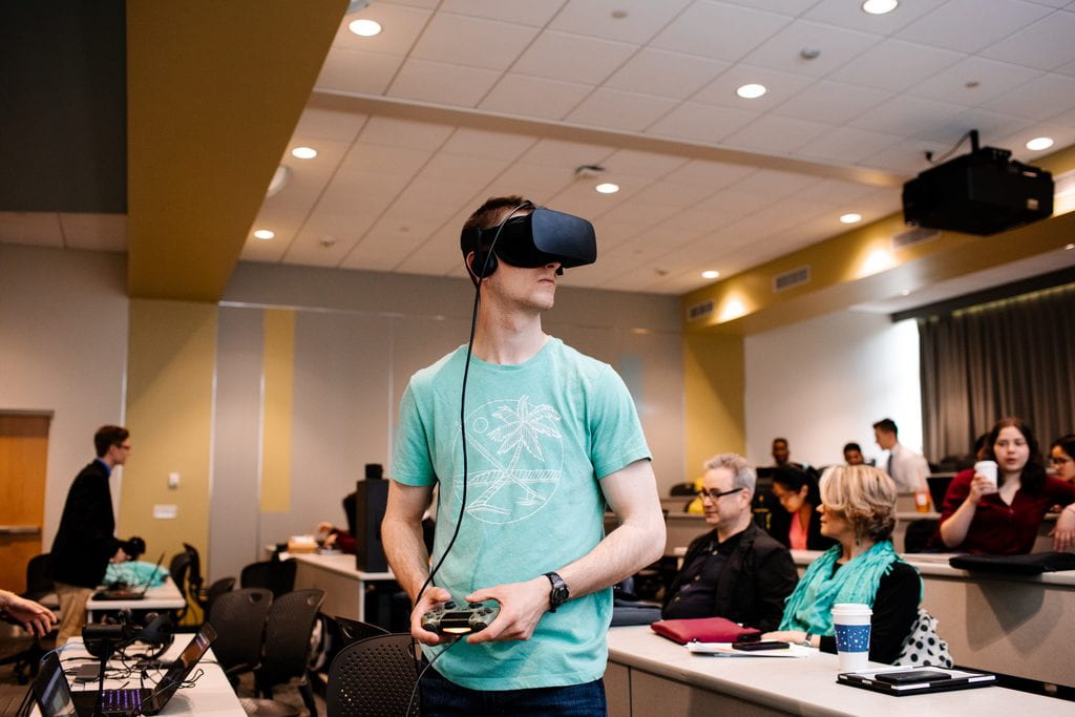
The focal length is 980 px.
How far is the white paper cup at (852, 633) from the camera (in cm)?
228.5
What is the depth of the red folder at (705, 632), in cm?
290.0
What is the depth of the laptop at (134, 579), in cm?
534.8
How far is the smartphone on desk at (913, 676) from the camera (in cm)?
209.6
